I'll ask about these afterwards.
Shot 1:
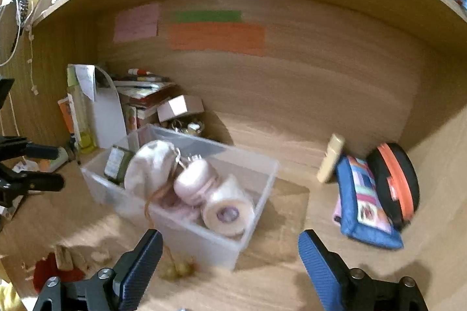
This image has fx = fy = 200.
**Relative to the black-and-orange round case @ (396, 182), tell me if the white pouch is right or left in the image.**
left

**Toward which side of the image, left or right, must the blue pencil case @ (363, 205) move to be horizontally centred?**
left

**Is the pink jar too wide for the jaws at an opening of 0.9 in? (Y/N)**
Y

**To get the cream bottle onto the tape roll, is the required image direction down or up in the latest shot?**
down

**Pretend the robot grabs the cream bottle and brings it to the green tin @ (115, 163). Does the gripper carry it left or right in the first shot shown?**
left

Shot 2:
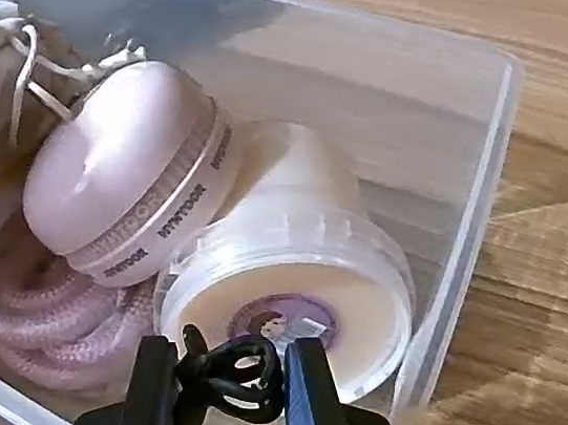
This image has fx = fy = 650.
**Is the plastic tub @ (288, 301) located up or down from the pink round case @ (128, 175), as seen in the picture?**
down

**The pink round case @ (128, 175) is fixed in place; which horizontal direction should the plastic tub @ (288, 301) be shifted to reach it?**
left

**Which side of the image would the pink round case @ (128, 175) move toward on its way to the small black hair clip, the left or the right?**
right

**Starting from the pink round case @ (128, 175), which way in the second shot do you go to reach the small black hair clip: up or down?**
down

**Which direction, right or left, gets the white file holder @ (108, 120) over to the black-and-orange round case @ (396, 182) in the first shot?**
right

